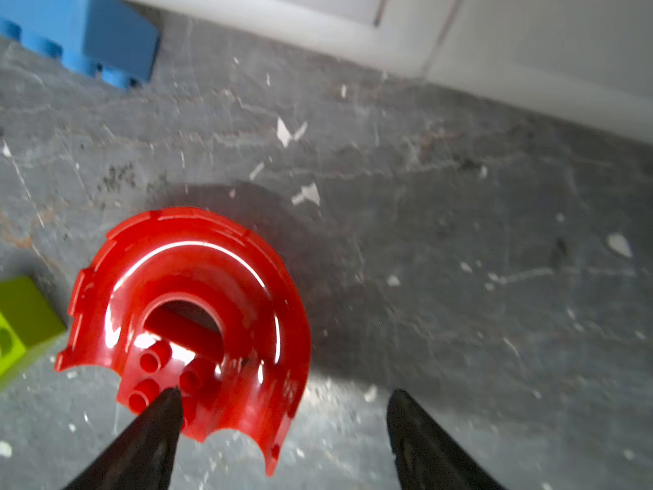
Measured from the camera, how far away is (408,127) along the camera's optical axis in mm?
107

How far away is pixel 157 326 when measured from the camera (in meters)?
0.095

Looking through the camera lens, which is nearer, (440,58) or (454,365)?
(440,58)

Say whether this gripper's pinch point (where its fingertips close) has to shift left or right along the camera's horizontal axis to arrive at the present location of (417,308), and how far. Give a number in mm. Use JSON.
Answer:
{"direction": "right", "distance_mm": 50}

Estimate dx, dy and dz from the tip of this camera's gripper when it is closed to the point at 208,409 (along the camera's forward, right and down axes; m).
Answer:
(0.001, -0.028, 0.006)

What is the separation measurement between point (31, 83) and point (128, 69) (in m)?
0.056

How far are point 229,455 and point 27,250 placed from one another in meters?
0.130

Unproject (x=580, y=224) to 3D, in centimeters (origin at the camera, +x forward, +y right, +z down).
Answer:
(11.2, 8.9, -0.7)

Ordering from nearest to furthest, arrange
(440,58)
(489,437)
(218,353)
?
(440,58), (218,353), (489,437)

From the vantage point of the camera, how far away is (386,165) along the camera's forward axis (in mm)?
109

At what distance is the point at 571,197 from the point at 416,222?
5.2 centimetres

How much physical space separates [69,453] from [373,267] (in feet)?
0.560

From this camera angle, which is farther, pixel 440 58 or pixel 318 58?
pixel 318 58

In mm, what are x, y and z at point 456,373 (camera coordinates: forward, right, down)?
(117, 50, 47)

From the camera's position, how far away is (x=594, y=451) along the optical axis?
0.121 m

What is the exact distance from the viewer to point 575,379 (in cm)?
11.8

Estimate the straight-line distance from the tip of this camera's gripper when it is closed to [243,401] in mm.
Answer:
19

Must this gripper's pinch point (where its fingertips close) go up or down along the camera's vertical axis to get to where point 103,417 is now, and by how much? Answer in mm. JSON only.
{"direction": "down", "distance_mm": 27}

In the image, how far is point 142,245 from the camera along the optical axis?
0.311 ft

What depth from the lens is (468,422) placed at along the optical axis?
11.9 cm

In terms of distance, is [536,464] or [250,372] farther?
[536,464]

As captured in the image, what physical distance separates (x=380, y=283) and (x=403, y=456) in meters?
0.052

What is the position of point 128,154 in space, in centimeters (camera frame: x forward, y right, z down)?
(10.5, -8.4, -3.6)

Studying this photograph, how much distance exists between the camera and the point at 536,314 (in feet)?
0.379

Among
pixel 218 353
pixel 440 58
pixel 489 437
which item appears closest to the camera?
pixel 440 58

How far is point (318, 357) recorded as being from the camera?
0.116 m

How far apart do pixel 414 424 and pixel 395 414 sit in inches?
0.53
